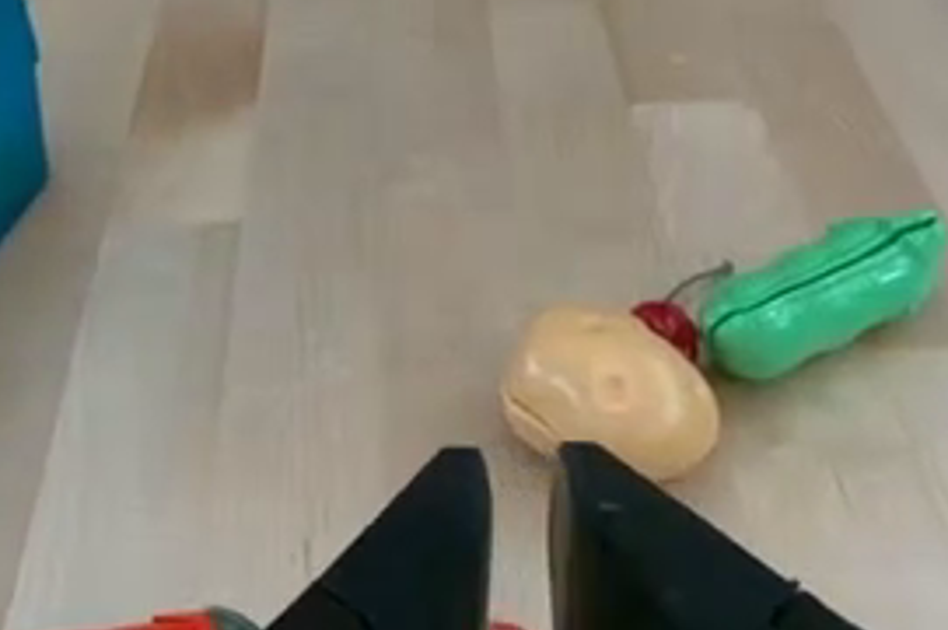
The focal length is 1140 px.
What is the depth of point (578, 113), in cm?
42.2
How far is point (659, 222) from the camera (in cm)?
37.6
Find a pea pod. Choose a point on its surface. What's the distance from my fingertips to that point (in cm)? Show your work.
Where the fingertips would meet: pixel (521, 497), depth: about 11.0 cm
Pea pod: pixel (851, 281), depth: about 31.6 cm
Forward = object depth - fingertip depth = 31.6 - 11.0 = 20.6 cm
Right of the fingertips: about 11.1 cm
Down from the fingertips: about -2.4 cm
Straight-line distance = sqrt(forward^2 + right^2 + down^2) = sqrt(20.6^2 + 11.1^2 + (-2.4)^2) = 23.5 cm
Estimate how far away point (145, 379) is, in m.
0.33
